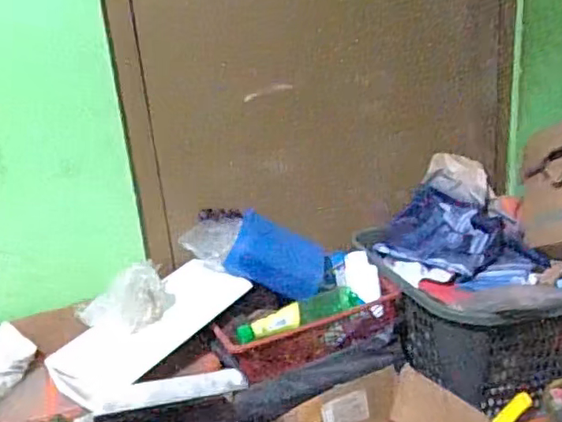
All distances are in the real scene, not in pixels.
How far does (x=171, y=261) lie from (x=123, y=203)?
0.157 meters

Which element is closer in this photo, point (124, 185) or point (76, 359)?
point (76, 359)

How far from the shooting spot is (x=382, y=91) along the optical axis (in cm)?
130.5

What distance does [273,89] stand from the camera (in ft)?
4.033

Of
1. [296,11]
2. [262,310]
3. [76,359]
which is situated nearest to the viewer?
[76,359]

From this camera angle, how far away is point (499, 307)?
1.059 meters

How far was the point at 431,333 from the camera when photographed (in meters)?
1.041

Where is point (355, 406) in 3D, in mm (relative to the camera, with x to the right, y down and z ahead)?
(130, 340, 1029)

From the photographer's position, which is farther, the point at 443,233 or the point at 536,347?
the point at 443,233

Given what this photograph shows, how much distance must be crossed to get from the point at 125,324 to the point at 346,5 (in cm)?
76.4

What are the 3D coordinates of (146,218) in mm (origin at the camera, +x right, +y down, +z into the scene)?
(-254, 14, 1117)

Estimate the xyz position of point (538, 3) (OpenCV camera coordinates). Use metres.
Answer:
(0.549, -0.442, 1.261)

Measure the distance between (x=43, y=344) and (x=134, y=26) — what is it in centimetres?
57.5

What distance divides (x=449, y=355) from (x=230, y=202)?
20.85 inches

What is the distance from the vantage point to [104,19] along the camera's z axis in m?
0.985

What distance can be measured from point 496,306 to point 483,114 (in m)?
0.465

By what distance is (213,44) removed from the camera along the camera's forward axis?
1128mm

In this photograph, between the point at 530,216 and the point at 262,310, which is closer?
the point at 262,310

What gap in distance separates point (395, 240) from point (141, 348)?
570mm

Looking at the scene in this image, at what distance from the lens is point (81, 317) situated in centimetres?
99.9

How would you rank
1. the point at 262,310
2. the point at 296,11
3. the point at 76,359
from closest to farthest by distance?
the point at 76,359, the point at 262,310, the point at 296,11

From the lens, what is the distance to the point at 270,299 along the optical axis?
108.1cm

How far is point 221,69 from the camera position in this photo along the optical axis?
115.7 cm
